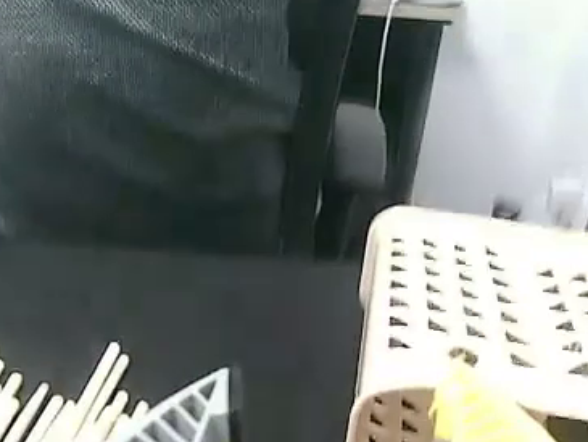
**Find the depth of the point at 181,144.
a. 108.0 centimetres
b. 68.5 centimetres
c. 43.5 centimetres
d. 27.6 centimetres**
b.

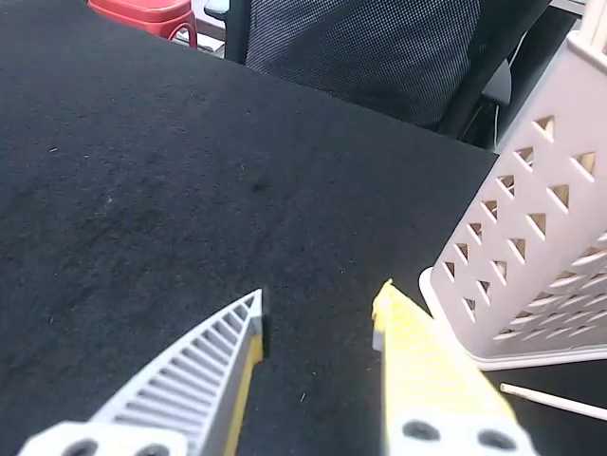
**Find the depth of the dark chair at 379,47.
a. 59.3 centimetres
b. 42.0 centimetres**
a.

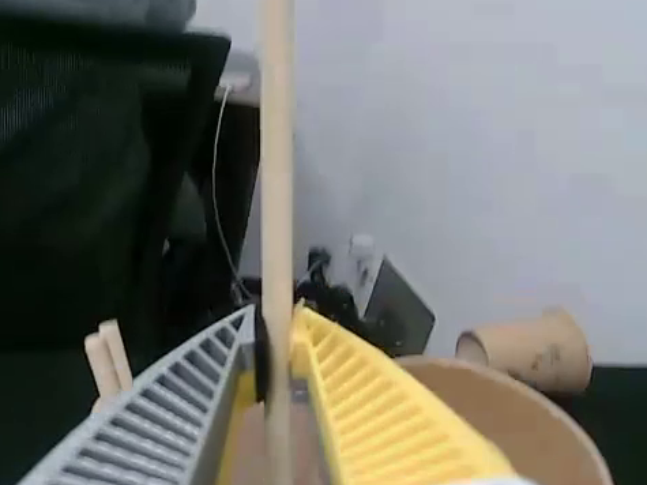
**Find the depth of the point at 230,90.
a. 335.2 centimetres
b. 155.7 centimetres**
b.

